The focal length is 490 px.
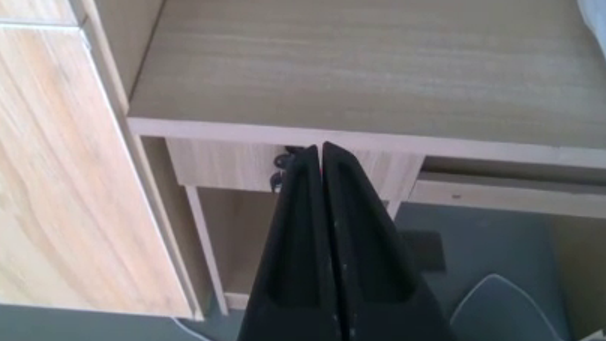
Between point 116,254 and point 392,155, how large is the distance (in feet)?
1.57

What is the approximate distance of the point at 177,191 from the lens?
70.3 centimetres

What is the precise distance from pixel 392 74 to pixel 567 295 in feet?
2.90

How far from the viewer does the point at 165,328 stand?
3.543 ft

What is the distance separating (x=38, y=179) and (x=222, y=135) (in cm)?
26.8

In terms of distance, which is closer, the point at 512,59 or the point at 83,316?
the point at 512,59

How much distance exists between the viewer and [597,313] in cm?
105.4

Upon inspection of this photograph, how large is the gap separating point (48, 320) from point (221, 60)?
2.780 ft

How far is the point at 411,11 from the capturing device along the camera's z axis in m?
0.62

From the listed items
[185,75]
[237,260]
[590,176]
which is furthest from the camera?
[237,260]

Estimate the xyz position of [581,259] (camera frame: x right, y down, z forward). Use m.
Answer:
(0.613, 0.197, 1.130)

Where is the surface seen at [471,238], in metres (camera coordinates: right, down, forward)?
(0.418, 0.170, 1.262)

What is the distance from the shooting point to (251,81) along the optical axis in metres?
0.54

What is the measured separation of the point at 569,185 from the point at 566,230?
2.210 ft

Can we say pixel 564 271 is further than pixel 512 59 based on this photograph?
Yes

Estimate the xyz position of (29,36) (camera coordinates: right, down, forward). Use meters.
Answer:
(-0.243, -0.118, 0.419)

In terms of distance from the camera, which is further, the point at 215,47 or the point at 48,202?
the point at 48,202

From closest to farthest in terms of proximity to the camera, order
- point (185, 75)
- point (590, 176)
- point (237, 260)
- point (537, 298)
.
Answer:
point (185, 75) < point (590, 176) < point (237, 260) < point (537, 298)

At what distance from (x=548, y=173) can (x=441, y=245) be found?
2.185 feet

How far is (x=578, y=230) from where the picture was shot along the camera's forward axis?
1.15 meters

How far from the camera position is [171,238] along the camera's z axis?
743 mm

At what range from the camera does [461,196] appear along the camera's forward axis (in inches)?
24.35

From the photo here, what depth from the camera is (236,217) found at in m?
1.10
